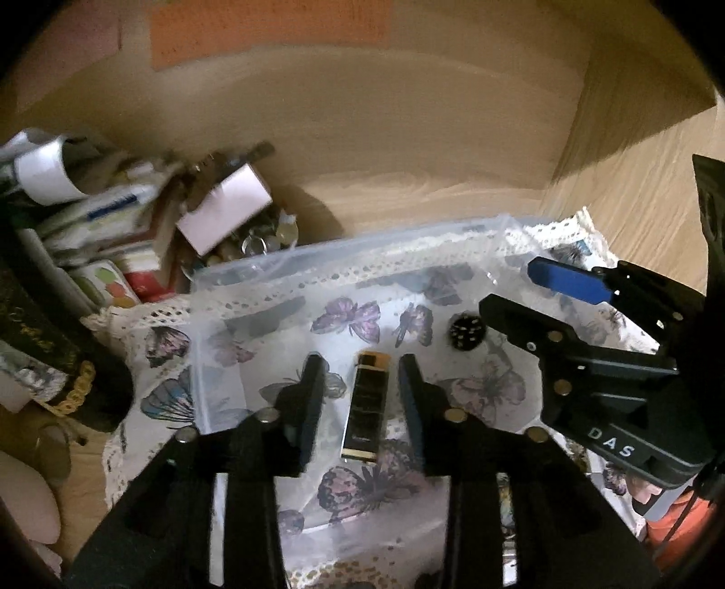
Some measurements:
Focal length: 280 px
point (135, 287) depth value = 15.2 centimetres
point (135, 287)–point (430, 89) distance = 31.5 centimetres
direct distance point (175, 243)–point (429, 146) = 26.8 centimetres
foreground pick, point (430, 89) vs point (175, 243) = Point (175, 243)
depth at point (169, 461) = 5.2 centimetres
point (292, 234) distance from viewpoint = 22.6 centimetres
